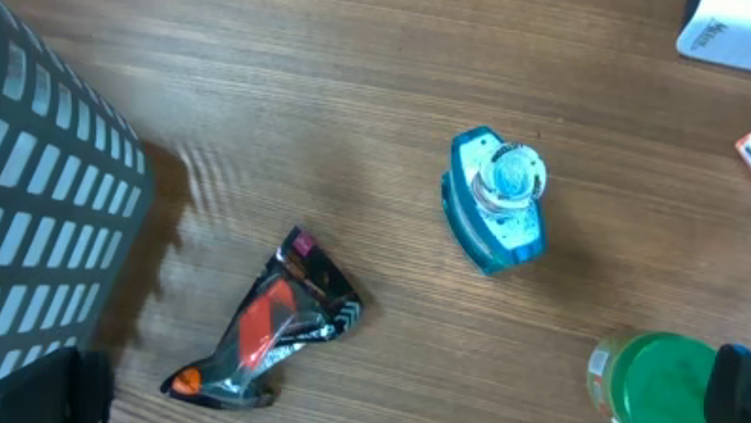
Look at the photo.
Which way should the wrist camera pan, right or left, to push the small blue bottle at pixel (497, 180) out of the image soonest?

left

Should the gripper head left in the camera's view if it wants to get sideways closer to the green-lidded jar?

no

If the arm picks up the green-lidded jar and sets it down on the small blue bottle at pixel (497, 180), is its sideways motion in the image leftward?

yes

